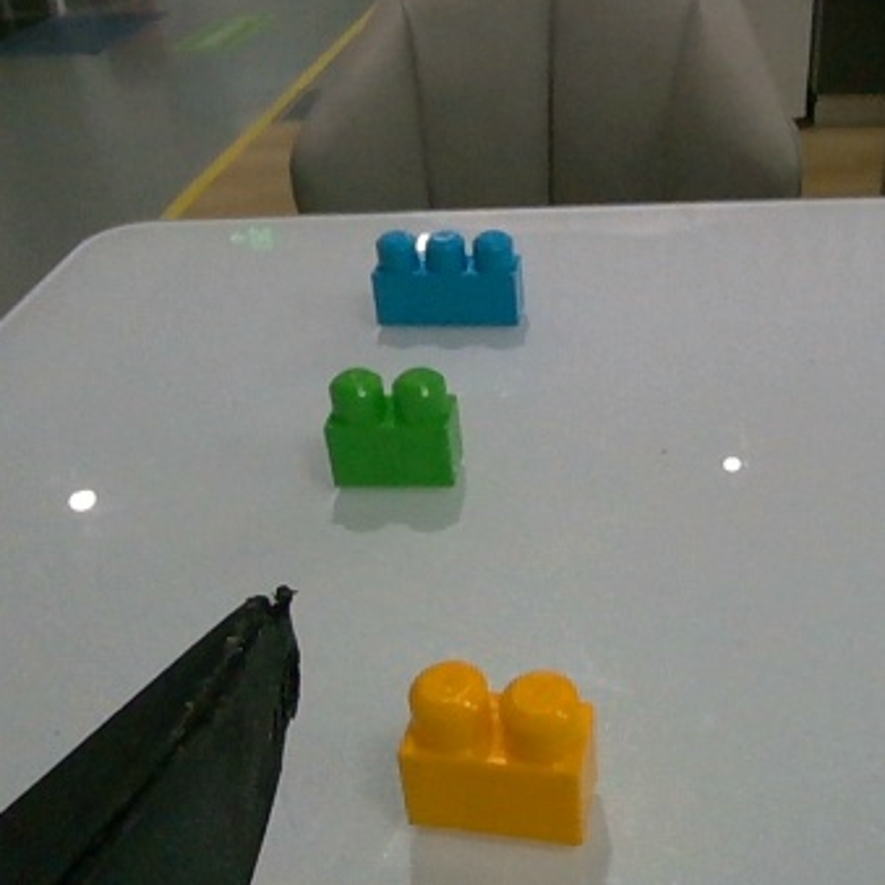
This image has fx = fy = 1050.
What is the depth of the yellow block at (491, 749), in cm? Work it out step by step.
Actual size ≈ 6.5 cm
Endpoints: (404, 738), (593, 762)
Size in pixels = sqrt((593 - 404)^2 + (762 - 738)^2) = 191 px
Distance = focal length * actual size / size in pixels = 1050 * 6.5 / 191 = 35.7 cm
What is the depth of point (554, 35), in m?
1.041
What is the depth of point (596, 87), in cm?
103.8
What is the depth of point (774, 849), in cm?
36.1
